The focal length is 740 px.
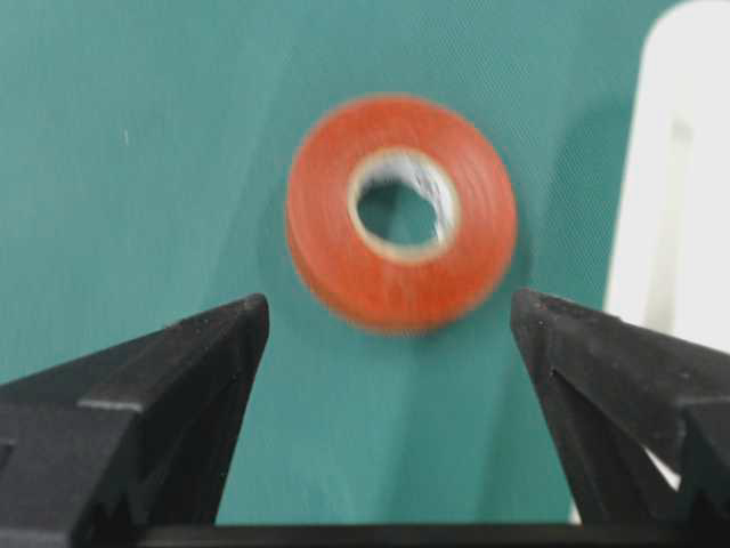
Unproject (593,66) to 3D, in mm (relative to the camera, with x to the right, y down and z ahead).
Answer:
(89, -83, 283)

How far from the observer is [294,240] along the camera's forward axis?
9.05 inches

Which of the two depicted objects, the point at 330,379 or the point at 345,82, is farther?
the point at 345,82

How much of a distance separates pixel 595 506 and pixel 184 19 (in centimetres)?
22.1

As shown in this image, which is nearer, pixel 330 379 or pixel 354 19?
pixel 330 379

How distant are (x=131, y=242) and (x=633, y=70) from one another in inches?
7.78

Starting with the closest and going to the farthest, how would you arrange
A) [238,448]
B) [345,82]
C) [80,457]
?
[80,457] → [238,448] → [345,82]

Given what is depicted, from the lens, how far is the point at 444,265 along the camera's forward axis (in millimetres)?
235

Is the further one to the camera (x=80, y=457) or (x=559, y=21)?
(x=559, y=21)

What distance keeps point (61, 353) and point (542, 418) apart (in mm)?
155

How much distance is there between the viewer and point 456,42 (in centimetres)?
27.8

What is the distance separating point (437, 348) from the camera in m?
0.246

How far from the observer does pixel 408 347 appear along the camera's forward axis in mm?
245

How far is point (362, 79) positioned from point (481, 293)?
0.093 meters

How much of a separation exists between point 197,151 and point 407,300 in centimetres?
9.0

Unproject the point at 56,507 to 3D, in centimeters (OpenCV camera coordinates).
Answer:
(-3.2, 2.4, 7.9)

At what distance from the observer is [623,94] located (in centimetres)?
28.2

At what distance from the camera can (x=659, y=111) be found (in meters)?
0.235

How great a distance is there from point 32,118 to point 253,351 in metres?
0.153

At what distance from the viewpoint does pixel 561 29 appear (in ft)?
0.937

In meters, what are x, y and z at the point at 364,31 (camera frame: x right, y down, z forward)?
(0.002, -0.094, 0.274)

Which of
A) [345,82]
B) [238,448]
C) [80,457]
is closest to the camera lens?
[80,457]

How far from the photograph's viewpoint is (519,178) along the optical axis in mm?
267
